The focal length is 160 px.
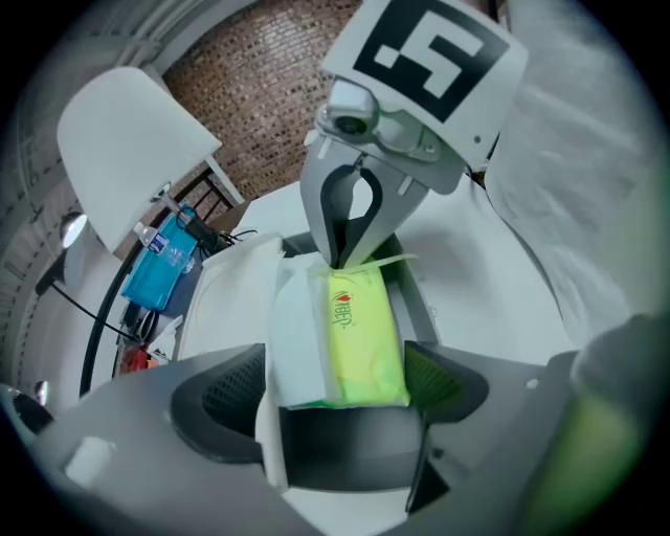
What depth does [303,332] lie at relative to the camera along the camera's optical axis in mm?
98

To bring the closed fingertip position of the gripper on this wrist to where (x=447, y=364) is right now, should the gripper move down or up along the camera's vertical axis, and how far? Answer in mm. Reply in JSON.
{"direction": "up", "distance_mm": 24}

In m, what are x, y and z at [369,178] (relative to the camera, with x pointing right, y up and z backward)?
(0.028, 0.072, -0.117)

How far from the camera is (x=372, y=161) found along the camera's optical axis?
109mm

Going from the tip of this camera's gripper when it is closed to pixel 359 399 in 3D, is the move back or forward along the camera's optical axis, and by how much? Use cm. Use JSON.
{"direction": "back", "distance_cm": 3.2}

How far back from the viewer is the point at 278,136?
1.45 meters

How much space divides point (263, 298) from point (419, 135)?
0.18m

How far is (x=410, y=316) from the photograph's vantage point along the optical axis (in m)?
0.14

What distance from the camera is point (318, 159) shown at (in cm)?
11.7

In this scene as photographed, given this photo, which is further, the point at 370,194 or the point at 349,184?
the point at 370,194

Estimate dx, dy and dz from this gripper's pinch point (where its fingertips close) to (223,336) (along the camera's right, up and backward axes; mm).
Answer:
(-114, -13, -16)

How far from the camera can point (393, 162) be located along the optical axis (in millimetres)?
103

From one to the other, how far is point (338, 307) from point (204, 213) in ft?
9.02

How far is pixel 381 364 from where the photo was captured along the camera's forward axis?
0.287 ft

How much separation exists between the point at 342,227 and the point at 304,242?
67 mm

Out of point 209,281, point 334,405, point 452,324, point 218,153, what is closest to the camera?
point 334,405

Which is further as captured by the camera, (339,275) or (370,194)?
(370,194)

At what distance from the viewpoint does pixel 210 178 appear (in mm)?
1602

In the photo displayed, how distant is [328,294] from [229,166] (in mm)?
2419

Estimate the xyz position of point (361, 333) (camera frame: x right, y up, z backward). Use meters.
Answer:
(0.018, -0.044, -0.100)

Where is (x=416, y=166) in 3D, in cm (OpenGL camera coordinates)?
(6.1, 7.6, -10.0)

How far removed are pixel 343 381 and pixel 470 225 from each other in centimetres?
26.0

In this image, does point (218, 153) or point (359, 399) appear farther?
point (218, 153)

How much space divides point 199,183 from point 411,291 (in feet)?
8.14

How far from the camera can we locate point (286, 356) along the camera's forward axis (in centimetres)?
9.2

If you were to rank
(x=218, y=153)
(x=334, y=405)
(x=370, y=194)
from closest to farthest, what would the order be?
(x=334, y=405)
(x=370, y=194)
(x=218, y=153)

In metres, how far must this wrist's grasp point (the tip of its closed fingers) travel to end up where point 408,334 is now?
0.07
